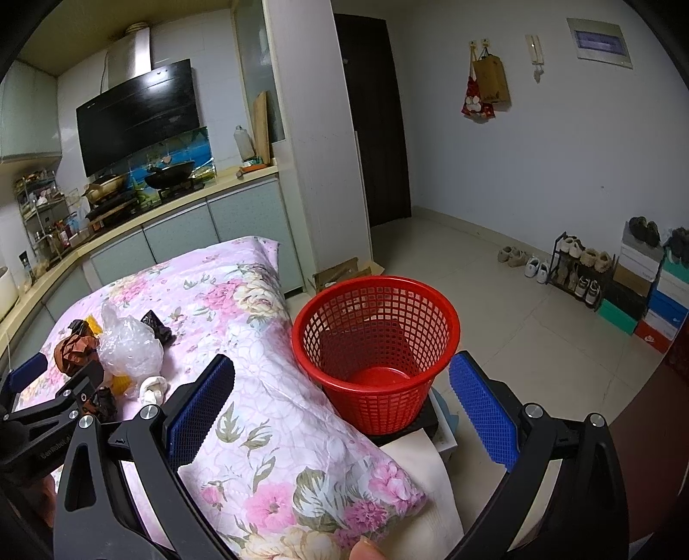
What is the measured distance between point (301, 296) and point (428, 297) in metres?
1.261

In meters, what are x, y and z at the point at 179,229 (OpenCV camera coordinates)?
(-0.788, -0.259, 1.094)

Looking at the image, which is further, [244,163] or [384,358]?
[244,163]

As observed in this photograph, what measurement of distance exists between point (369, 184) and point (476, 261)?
1125 millimetres

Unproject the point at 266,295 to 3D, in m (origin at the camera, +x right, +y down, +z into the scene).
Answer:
(-0.112, 0.018, 0.386)

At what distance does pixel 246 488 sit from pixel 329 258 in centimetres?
116.1

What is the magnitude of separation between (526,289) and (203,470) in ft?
5.387

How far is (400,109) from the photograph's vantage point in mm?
1970

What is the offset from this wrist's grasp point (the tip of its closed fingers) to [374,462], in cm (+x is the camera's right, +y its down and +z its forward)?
(2.7, 11.5, 5.8)

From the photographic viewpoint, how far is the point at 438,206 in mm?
2212

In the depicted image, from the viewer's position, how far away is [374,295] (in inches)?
16.04

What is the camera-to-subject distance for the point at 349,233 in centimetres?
126.8

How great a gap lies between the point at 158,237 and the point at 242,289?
1.017 meters

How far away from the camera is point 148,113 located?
1027mm

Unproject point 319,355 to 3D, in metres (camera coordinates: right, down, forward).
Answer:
(-0.032, 0.104, 0.375)

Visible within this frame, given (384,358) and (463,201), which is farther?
(463,201)

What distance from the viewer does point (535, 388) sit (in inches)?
30.42

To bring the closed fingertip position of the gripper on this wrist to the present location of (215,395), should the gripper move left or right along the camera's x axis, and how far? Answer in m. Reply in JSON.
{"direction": "left", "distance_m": 0.050}

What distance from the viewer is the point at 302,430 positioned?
191mm

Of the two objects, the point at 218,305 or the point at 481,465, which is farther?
the point at 481,465

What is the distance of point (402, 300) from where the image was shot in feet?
1.294

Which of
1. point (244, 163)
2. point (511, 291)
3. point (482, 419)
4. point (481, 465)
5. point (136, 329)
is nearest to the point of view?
point (482, 419)

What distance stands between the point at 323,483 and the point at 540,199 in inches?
74.30

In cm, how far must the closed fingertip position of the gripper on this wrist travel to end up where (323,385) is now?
15.2

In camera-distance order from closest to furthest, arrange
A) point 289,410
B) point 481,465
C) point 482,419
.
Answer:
1. point 482,419
2. point 289,410
3. point 481,465

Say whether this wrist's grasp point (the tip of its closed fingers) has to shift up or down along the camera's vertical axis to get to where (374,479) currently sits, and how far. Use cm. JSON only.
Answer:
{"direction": "down", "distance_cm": 12.1}

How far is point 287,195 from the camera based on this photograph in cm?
122.8
